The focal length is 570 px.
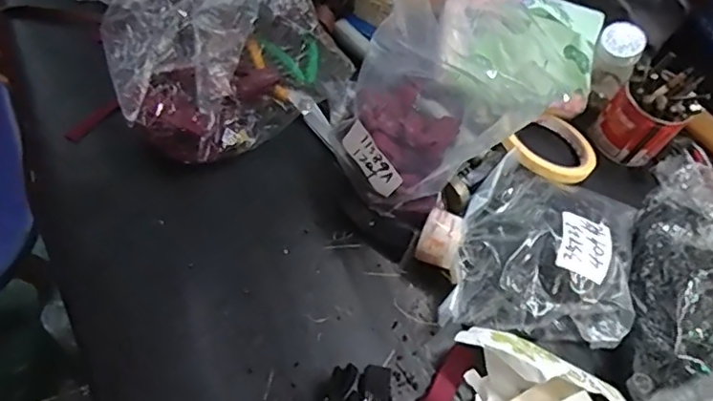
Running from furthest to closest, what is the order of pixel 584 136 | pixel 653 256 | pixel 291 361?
pixel 584 136 → pixel 653 256 → pixel 291 361

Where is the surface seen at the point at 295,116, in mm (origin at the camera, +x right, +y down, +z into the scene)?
(-52, -71, 485)

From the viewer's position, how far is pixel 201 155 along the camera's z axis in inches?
18.37

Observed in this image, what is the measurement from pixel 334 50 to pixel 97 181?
224 millimetres

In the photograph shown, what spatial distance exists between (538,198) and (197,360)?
0.981ft

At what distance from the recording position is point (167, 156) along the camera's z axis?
1.509ft

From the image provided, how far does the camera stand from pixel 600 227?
1.492 feet

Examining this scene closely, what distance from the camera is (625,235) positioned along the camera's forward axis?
0.471 metres

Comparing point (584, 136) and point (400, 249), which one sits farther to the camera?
point (584, 136)

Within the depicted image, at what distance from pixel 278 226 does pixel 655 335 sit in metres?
0.294

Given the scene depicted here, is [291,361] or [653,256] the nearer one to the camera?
[291,361]

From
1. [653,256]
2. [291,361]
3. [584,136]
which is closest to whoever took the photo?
[291,361]

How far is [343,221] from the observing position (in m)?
0.477

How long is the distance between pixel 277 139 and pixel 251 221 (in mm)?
76

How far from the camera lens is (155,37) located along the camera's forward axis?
46.2 centimetres

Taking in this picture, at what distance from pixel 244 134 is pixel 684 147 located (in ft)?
1.379

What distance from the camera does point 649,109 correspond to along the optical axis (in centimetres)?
49.3

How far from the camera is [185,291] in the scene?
1.394ft

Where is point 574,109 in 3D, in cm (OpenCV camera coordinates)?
(20.9, -8.7, 54.3)

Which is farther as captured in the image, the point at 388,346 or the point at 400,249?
the point at 400,249

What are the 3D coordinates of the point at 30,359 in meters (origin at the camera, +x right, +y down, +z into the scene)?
(-0.588, 0.287, 1.024)

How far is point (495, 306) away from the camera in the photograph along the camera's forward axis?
43.2 cm

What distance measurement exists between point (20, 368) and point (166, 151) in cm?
79.5
